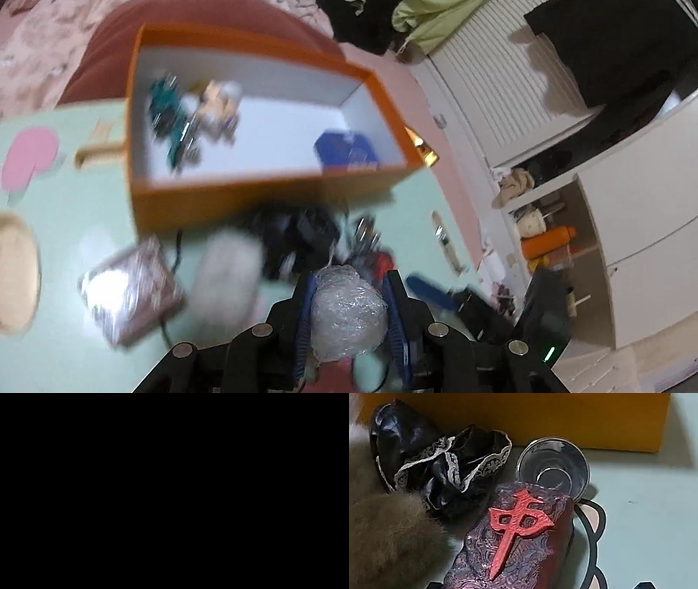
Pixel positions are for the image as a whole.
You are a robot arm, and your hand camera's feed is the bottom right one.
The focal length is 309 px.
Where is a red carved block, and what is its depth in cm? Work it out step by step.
Pixel: (513, 554)
Endpoints: (466, 535), (561, 566)
Size in pixels = sqrt((561 - 466)^2 + (566 - 535)^2) = 100 px
Actual size ≈ 4.0 cm
Distance from the camera = focal length * actual size / size in pixels = 309 * 4.0 / 100 = 12.4 cm
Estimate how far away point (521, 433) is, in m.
0.172
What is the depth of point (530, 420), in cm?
16.3
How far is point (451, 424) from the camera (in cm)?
17.1
